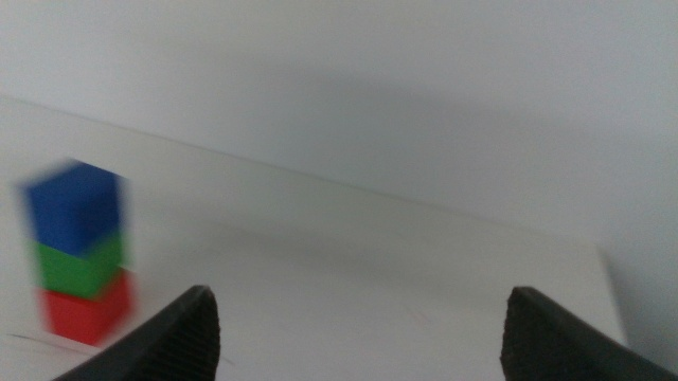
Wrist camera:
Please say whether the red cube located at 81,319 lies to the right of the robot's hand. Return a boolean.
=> false
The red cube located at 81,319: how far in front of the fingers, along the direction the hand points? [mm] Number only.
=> 235
